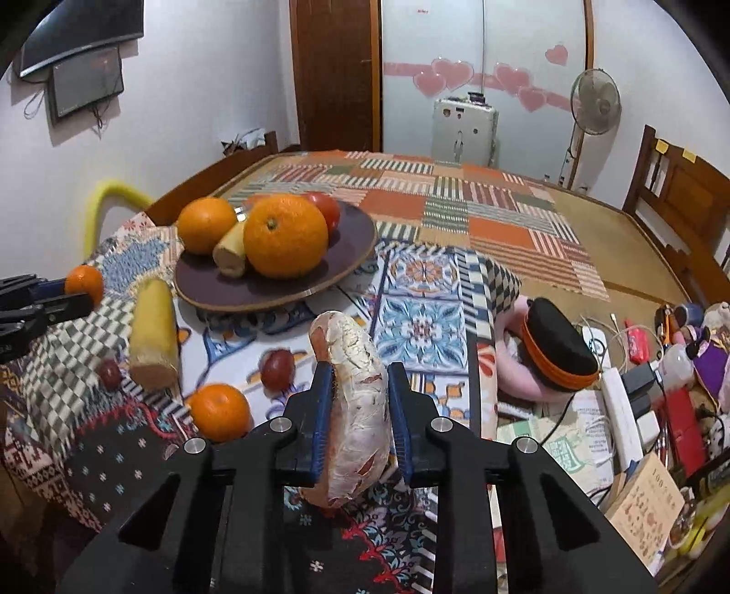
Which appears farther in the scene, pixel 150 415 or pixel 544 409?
pixel 544 409

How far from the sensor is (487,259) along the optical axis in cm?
26.5

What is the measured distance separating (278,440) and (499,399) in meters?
0.343

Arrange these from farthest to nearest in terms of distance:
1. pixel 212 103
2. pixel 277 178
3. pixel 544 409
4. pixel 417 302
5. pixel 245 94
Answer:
pixel 245 94 > pixel 212 103 > pixel 277 178 > pixel 544 409 > pixel 417 302

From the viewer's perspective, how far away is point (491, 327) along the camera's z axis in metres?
0.193

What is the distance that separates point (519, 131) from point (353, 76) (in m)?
1.512

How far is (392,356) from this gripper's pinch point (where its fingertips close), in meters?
0.054

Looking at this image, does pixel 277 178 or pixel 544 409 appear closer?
pixel 544 409

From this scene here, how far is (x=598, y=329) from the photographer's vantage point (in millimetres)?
402

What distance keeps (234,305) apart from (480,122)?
1.649 m

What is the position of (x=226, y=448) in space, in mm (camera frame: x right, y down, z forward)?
(-37, 41, 67)

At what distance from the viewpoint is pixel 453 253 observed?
0.260 meters

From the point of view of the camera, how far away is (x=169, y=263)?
10.97 inches

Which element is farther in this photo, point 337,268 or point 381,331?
point 337,268

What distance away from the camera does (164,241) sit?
0.325 metres

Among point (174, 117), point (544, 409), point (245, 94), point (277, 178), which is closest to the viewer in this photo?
point (544, 409)

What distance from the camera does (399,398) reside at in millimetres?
93

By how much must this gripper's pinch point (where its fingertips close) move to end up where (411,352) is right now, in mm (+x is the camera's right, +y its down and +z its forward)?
(35, -5, 52)

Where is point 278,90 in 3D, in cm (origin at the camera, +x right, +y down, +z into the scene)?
(-73.6, -199.8, 201.8)

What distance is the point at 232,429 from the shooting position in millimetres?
123

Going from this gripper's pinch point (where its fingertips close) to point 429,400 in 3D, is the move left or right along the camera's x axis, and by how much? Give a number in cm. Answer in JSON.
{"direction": "right", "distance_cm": 2.4}

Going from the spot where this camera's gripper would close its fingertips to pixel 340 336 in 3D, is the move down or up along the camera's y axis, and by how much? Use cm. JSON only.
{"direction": "up", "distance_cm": 2.2}

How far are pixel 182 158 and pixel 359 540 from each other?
1878mm

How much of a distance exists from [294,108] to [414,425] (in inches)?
118.42

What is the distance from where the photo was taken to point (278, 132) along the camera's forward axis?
7.456ft

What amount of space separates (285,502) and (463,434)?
10.0 centimetres

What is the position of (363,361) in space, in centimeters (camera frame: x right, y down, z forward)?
(0.3, 2.4, 11.6)
